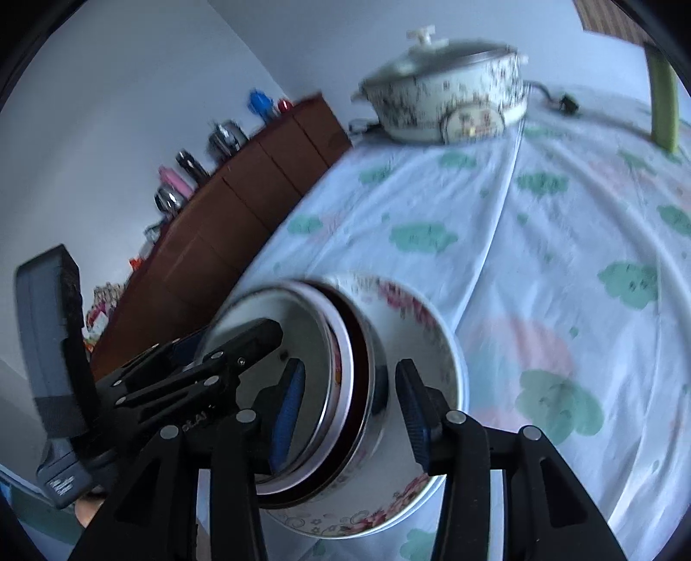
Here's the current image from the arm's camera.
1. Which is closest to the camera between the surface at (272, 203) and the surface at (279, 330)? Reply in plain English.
Of the surface at (272, 203) and the surface at (279, 330), the camera is closer to the surface at (279, 330).
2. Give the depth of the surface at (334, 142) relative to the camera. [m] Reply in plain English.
The distance from the camera to the surface at (334, 142) is 2.12 m.
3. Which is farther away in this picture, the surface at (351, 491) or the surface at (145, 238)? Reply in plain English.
Looking at the surface at (351, 491) and the surface at (145, 238), the one further back is the surface at (145, 238).
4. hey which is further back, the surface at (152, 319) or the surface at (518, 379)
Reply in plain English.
Of the surface at (152, 319) and the surface at (518, 379), the more remote from the camera is the surface at (152, 319).
